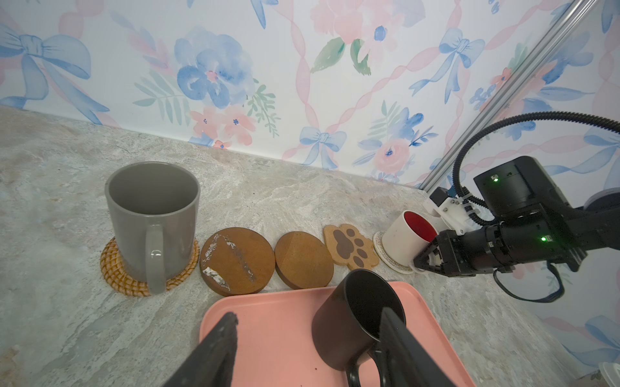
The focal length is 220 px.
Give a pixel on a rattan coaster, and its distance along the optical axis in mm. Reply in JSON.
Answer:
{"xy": [114, 271], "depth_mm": 258}

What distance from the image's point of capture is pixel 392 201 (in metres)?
0.668

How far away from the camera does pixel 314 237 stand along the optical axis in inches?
16.42

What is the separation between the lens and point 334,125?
0.603m

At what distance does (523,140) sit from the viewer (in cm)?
63.0

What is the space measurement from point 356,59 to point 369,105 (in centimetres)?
12.3

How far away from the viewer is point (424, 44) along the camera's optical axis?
532 mm

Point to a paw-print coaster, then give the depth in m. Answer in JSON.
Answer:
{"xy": [349, 247], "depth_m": 0.441}

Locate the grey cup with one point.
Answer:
(151, 214)

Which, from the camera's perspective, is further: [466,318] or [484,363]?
[466,318]

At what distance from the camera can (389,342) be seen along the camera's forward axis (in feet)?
0.269

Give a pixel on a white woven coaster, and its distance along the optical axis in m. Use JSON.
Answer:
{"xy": [386, 256], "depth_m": 0.462}

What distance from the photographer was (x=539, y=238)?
0.258 m

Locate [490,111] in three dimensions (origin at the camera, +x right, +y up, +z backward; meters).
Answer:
(0.589, 0.260, -0.692)

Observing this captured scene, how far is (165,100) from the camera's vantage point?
455 millimetres

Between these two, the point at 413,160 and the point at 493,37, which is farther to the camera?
the point at 413,160

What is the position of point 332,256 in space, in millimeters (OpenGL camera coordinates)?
(49, -100, -398)

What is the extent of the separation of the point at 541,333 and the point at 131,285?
0.803 m

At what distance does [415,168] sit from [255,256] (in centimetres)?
70.1

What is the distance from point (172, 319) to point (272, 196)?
268 millimetres

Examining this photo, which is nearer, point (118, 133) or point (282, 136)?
point (118, 133)
